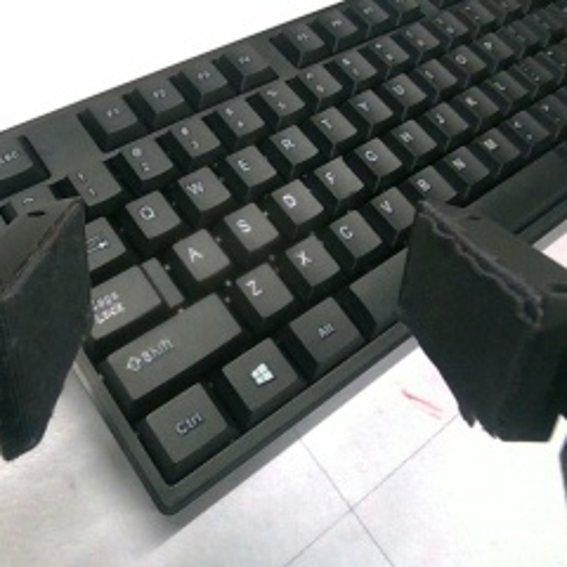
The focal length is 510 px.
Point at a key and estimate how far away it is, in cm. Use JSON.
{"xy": [185, 431], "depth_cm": 13.0}
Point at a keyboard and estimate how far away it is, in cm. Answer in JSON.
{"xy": [249, 164], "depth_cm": 16.9}
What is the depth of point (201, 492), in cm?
12.9
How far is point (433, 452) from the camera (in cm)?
15.4
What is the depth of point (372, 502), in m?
0.145
